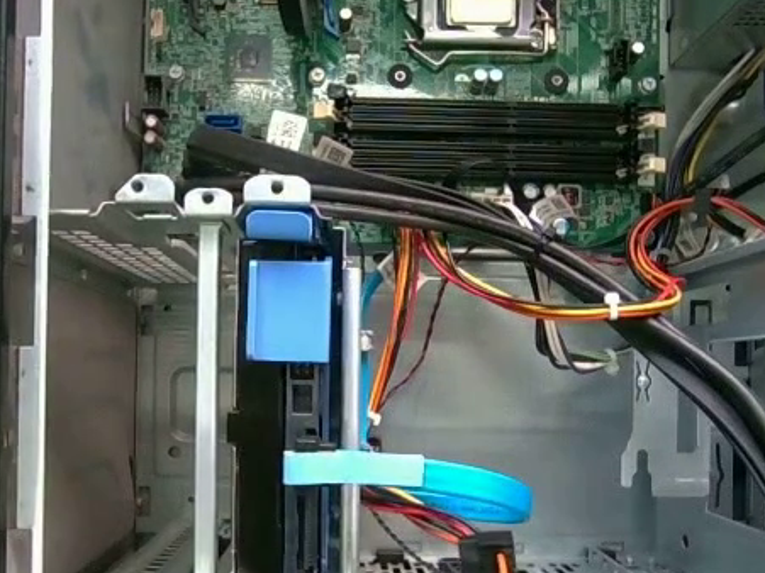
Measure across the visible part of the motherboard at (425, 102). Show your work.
Actual span ≈ 24.0 cm
Edge pixels: (148, 102), (658, 102)
Span in pixels = 658 - 148 = 510 px
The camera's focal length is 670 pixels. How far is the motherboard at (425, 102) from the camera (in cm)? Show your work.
Distance = focal length · actual span / span in pixels = 670 · 24.0 / 510 = 31.5 cm
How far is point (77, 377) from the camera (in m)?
0.245
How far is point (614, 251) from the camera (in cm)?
32.0
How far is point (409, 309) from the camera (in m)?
0.263
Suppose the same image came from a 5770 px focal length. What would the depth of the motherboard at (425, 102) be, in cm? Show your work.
Distance = focal length · actual span / span in pixels = 5770 · 24.0 / 510 = 271.5 cm
